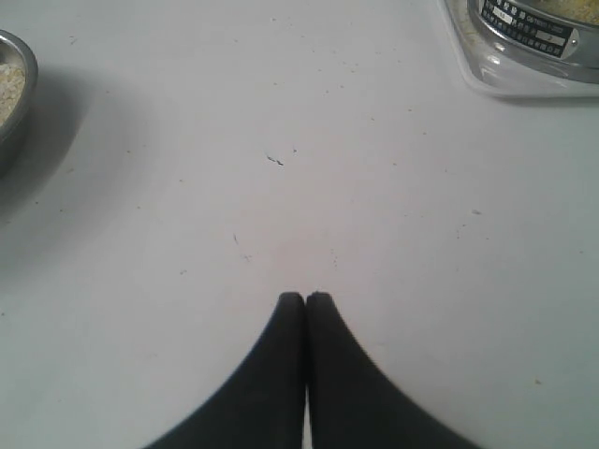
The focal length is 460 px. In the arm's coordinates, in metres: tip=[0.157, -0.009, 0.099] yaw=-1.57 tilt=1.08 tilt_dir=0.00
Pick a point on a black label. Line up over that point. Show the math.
Black label: pixel (529, 23)
Spot straight below the gripper: (300, 440)
Offset right in the picture ≈ 0.172 m
Offset up in the picture ≈ 0.277 m
Picture right, in the arm's axes = (cos(yaw), sin(yaw)) = (cos(-1.57), sin(-1.57)) = (0.001, -1.000)
Picture up, in the arm's axes = (-sin(yaw), cos(yaw)) = (1.000, 0.001)
Move = offset right · picture right + offset up · picture up = 0.172 · (0.001, -1.000) + 0.277 · (1.000, 0.001) = (0.277, -0.172) m
Goal = tip + move = (0.157, -0.009) + (0.277, -0.172) = (0.434, -0.181) m
Length of the move = √(0.277² + (-0.172)²) = 0.326 m
Lined up before the move (within 0.02 m)? 0.326 ≥ 0.02, so no
